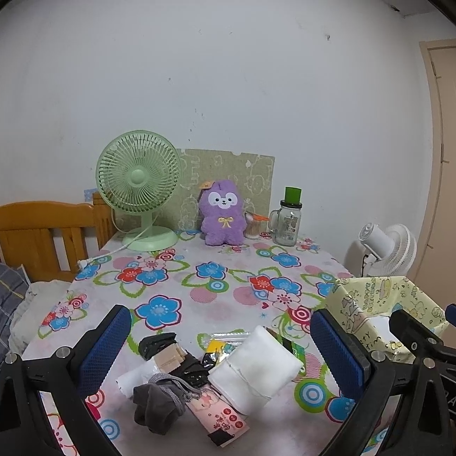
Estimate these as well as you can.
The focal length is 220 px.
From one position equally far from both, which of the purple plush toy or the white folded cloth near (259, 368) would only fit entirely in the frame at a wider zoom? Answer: The purple plush toy.
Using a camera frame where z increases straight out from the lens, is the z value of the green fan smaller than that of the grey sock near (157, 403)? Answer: No.
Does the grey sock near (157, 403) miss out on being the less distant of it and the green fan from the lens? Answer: No.
